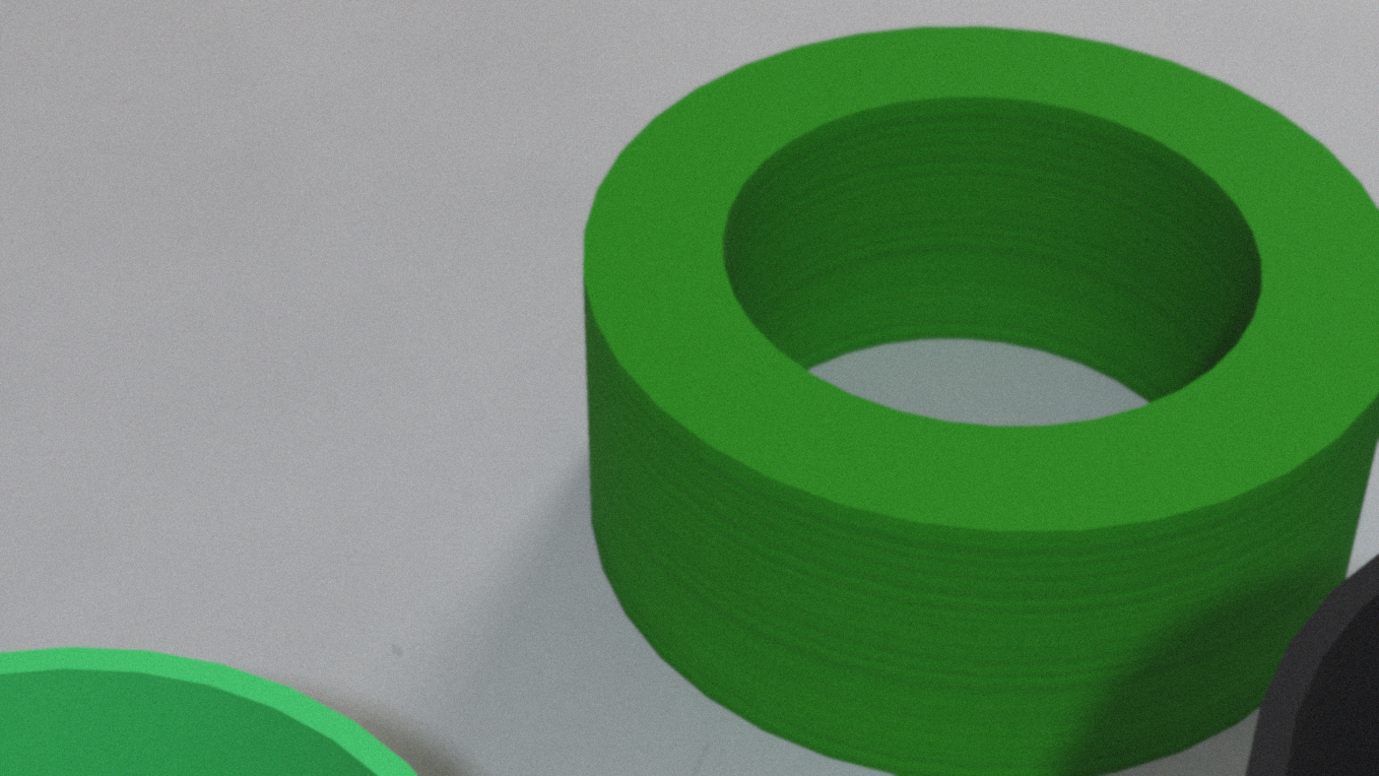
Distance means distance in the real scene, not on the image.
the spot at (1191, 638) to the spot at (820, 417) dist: 5.7 centimeters
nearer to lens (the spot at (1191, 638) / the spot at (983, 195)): the spot at (1191, 638)
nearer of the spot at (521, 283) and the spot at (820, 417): the spot at (820, 417)
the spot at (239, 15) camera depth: 50.1 centimeters
